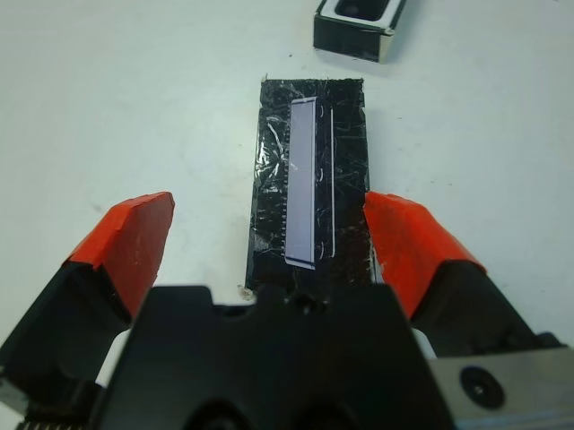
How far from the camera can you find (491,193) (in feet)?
0.475

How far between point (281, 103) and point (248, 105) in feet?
0.124

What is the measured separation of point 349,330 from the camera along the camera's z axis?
0.165ft

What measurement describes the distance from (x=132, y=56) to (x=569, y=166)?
0.282m

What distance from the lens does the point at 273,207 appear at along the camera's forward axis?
0.122m

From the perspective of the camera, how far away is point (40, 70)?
19.0 cm

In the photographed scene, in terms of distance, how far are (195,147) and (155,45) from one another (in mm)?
90

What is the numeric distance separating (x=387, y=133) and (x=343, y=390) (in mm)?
153

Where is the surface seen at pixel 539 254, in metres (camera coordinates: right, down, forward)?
(0.137, 0.015, 0.135)

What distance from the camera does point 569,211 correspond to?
13.9 centimetres

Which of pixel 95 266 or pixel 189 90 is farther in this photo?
pixel 189 90

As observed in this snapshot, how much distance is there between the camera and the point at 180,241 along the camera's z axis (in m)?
0.148

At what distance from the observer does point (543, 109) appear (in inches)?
6.17

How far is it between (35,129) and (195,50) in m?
0.118

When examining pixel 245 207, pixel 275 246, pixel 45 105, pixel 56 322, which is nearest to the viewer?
pixel 56 322

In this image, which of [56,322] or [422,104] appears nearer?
[56,322]

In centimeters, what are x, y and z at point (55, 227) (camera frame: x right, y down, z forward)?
(-12.4, 0.1, 15.5)

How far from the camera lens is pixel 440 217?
0.470 feet

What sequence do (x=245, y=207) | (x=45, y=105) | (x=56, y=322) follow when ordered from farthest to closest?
(x=45, y=105) → (x=245, y=207) → (x=56, y=322)

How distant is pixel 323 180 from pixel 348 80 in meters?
0.058

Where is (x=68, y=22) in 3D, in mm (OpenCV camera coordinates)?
(-155, -156, 202)

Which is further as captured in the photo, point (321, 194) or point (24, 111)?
point (24, 111)

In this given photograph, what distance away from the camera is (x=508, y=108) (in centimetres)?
15.8
